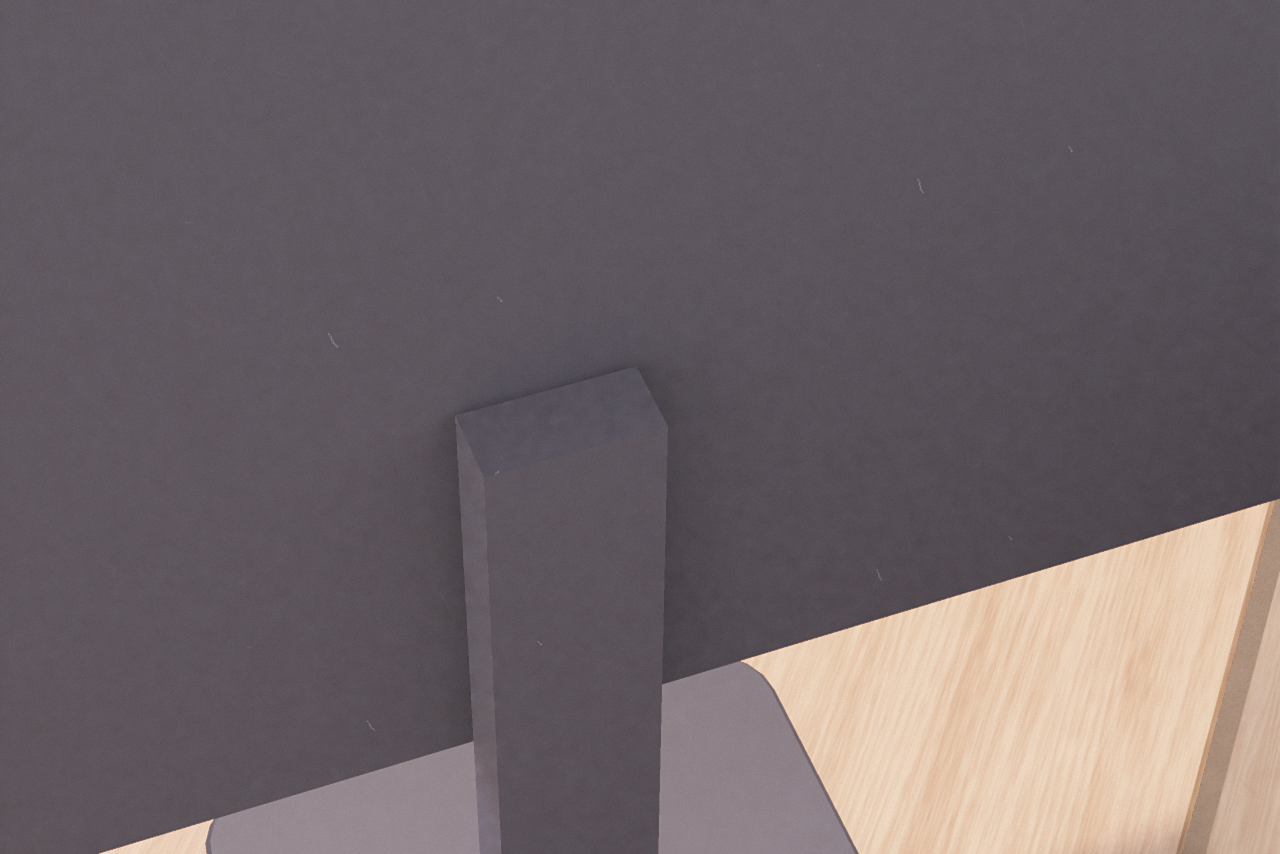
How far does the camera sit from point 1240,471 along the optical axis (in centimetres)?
101.6

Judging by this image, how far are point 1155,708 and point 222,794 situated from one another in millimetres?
378

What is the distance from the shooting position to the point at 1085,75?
2.769ft

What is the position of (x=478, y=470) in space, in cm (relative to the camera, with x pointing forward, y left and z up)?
(83.6, 4.5, -1.2)

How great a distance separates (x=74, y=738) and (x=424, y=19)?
270mm

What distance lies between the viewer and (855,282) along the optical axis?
87.2 centimetres

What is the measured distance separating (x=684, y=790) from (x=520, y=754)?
0.168 meters

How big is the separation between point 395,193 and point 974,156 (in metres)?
0.176

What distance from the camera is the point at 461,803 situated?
1084mm

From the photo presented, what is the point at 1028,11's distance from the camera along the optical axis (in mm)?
817

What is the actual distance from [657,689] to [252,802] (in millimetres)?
134

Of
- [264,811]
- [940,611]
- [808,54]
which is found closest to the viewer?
[808,54]

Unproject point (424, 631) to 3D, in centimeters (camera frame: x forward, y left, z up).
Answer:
(91.4, 6.6, -6.3)

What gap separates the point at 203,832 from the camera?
1087 mm

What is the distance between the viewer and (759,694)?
111.8cm

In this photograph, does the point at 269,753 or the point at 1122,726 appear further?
the point at 1122,726

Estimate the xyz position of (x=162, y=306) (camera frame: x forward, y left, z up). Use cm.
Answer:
(77.7, 12.4, 3.1)

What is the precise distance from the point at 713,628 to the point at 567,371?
148 mm

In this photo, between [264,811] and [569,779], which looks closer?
[569,779]

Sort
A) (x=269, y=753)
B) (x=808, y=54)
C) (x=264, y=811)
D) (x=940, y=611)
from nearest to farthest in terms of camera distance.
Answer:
1. (x=808, y=54)
2. (x=269, y=753)
3. (x=264, y=811)
4. (x=940, y=611)

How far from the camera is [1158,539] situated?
1184 millimetres

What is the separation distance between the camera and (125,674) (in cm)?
87.7
